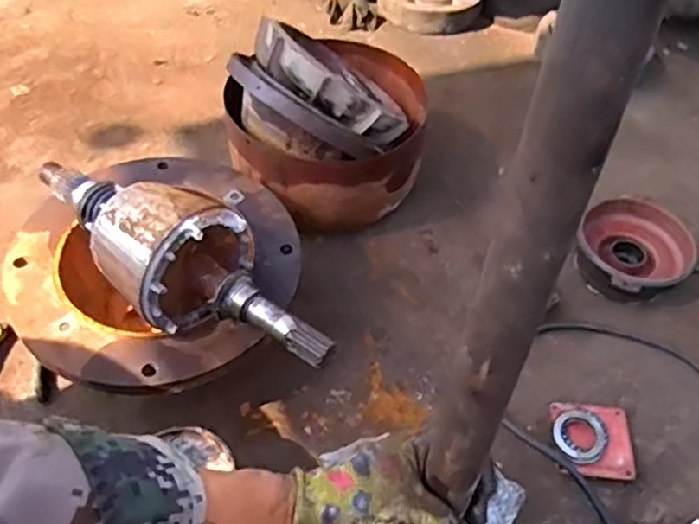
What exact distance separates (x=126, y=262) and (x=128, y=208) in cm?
6.2

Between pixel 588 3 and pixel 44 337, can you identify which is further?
pixel 44 337

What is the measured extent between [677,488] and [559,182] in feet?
2.223

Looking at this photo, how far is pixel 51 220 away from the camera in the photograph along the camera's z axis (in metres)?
0.859

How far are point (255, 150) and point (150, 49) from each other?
1.869ft

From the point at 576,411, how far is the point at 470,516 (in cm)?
42.9

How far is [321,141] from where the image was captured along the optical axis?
0.896 meters

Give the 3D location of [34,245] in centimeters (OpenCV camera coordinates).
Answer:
(-41.2, -2.1, 81.5)

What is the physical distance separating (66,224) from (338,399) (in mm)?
439

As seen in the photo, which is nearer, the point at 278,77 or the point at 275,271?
the point at 275,271

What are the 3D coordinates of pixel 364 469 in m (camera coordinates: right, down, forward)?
(0.010, 0.143, 0.428)

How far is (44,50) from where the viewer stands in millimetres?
1316

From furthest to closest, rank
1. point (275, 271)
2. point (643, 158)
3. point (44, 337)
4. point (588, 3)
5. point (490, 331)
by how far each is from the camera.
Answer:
point (643, 158) > point (275, 271) > point (44, 337) > point (490, 331) > point (588, 3)

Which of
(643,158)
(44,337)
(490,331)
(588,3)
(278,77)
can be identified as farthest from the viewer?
(643,158)

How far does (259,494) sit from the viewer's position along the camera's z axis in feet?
1.337

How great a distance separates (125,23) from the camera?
4.618ft

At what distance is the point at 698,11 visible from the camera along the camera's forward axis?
50.34 inches

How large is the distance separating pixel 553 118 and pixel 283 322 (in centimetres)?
46.6

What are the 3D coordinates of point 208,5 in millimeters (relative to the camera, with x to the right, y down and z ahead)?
(-329, -596, 1478)

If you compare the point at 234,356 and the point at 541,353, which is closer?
the point at 234,356

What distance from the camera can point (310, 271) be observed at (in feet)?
3.157

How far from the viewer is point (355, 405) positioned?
0.836 m

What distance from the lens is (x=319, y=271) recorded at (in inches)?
38.11
